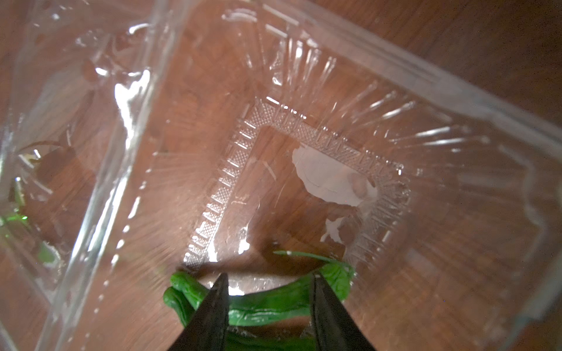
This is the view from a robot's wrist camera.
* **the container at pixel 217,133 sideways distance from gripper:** Left 32 millimetres
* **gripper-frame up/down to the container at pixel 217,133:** Up 59 millimetres
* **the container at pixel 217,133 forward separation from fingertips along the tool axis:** 42 millimetres
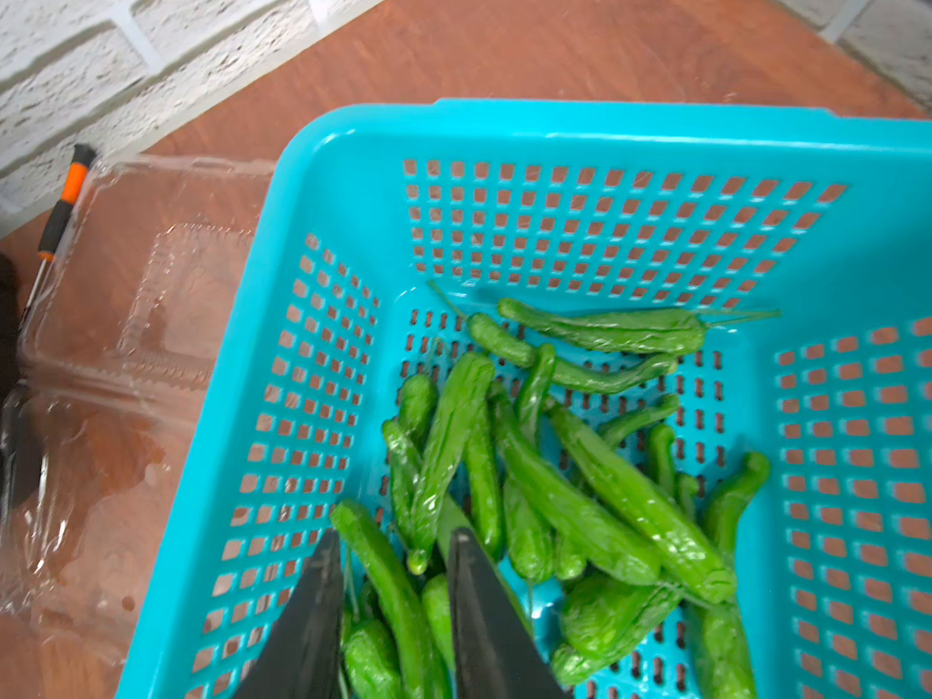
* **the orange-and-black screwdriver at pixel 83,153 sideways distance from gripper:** Left 269 millimetres
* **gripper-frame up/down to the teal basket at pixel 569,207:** Up 47 millimetres
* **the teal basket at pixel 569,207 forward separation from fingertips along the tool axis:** 118 millimetres
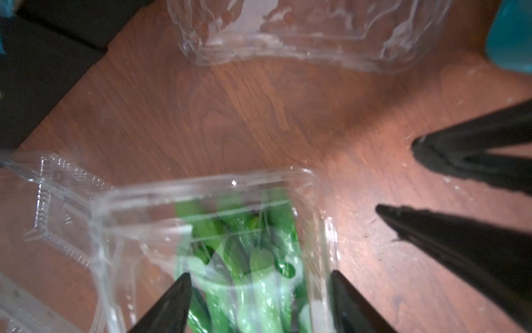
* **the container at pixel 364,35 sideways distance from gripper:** Right 68 millimetres
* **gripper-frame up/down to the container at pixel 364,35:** Up 106 millimetres
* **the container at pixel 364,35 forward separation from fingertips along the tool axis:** 86 millimetres
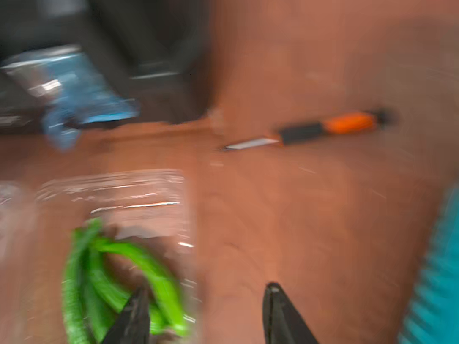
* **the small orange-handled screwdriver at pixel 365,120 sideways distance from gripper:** Right 121 millimetres
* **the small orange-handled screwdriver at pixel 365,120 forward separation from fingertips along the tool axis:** 151 millimetres
